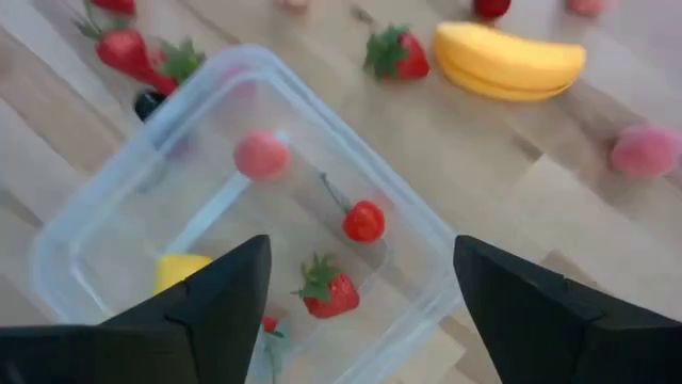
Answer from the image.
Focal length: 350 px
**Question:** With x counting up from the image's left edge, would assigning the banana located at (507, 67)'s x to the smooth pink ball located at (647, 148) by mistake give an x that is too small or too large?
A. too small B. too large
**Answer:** A. too small

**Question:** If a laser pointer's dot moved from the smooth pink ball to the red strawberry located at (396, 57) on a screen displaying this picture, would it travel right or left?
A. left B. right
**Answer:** A. left

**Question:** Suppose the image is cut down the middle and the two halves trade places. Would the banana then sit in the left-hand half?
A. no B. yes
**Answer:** B. yes

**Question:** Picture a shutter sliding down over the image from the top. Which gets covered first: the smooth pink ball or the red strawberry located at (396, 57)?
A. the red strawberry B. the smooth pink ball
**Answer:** A. the red strawberry

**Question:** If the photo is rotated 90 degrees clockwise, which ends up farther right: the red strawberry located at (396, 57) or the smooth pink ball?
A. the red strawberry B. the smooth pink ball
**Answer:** A. the red strawberry

